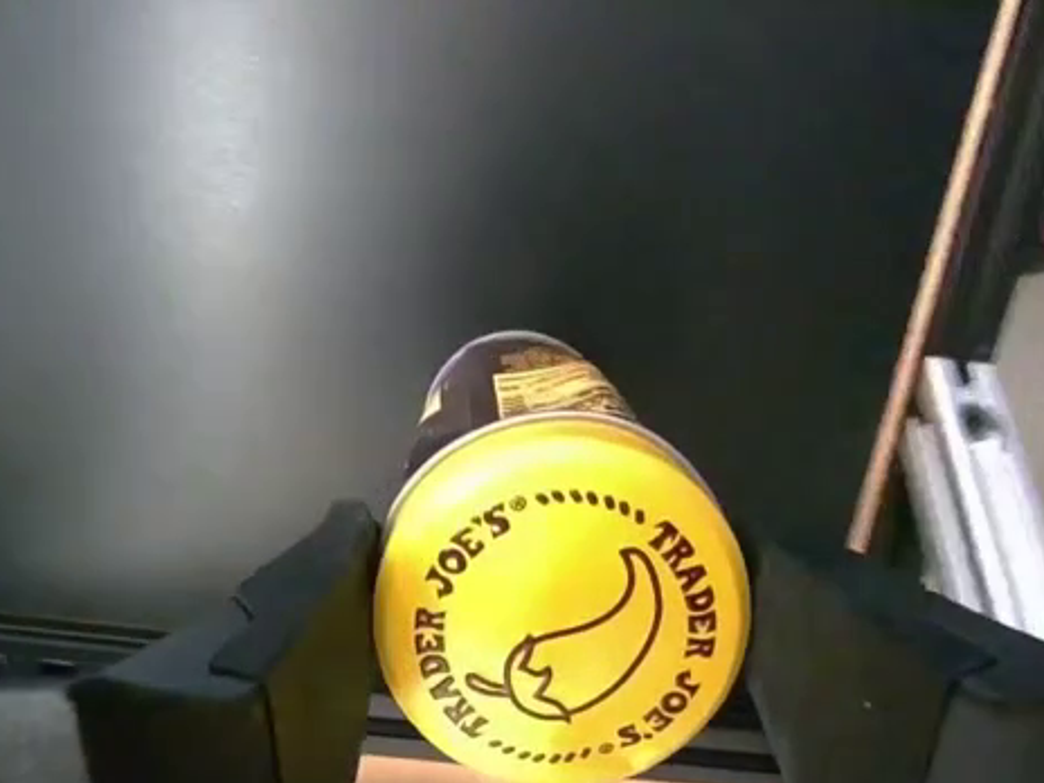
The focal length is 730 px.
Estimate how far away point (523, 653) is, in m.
0.089
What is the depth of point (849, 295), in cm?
19.7
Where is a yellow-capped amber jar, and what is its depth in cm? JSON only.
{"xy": [563, 608], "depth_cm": 8.7}
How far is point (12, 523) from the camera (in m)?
0.207
